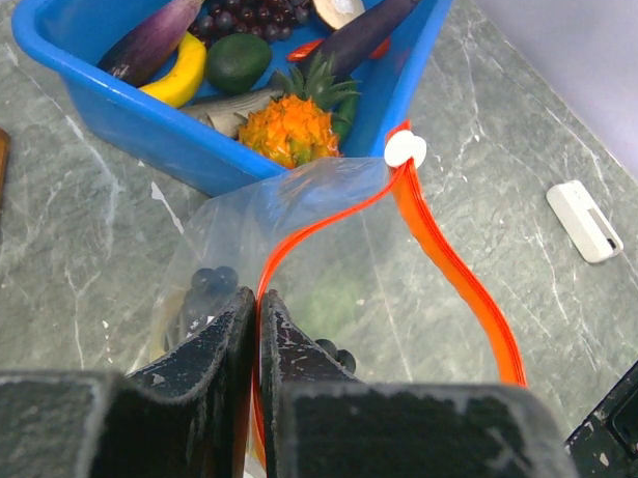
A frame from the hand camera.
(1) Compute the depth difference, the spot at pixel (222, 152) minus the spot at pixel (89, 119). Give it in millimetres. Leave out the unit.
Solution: -72
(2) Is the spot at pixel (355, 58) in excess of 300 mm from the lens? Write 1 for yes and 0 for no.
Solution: 1
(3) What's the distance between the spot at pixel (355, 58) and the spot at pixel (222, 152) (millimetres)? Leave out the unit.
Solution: 266
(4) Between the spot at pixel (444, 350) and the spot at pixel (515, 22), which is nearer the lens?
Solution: spot at pixel (444, 350)
